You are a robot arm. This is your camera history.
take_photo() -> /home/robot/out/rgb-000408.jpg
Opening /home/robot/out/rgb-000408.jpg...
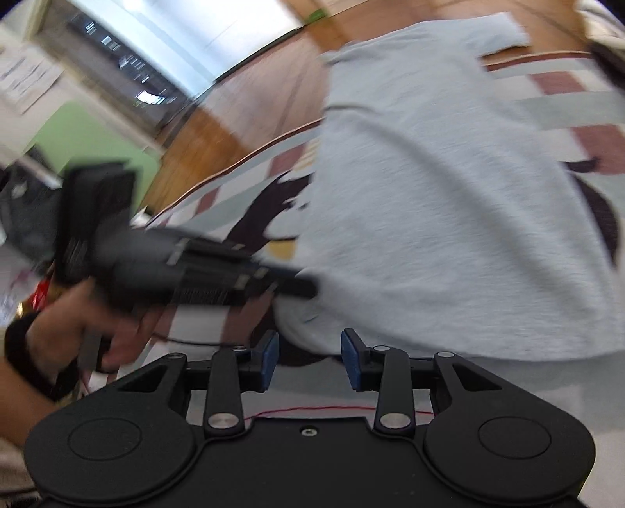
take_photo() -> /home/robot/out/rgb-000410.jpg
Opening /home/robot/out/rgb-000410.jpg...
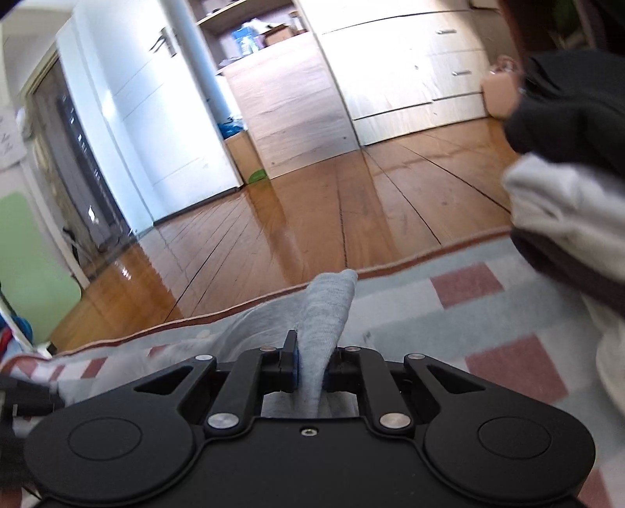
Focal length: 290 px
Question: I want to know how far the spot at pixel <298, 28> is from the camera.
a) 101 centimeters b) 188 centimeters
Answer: a)

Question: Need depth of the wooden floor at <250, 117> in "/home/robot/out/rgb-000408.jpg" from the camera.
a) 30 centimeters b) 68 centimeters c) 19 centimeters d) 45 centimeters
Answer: b)

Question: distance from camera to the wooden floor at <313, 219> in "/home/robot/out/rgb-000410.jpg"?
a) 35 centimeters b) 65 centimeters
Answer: b)

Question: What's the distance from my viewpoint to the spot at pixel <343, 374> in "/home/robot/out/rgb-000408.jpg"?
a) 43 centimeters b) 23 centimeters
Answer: b)

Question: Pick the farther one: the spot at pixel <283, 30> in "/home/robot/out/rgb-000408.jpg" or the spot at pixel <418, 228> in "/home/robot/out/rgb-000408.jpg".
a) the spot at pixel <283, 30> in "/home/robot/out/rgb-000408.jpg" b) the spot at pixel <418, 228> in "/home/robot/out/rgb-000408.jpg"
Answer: a)

